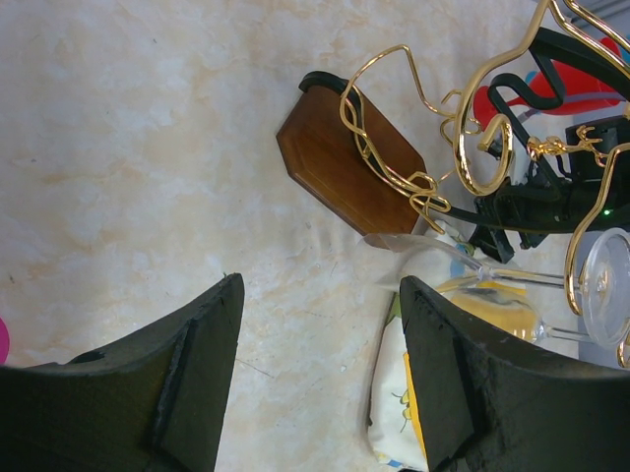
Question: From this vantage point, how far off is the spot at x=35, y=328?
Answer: 294 millimeters

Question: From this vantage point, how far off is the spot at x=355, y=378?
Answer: 466 millimeters

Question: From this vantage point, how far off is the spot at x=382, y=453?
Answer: 464 millimeters

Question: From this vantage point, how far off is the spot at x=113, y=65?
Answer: 320 millimeters

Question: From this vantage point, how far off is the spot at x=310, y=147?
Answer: 409 millimeters

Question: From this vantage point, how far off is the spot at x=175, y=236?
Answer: 350 millimeters

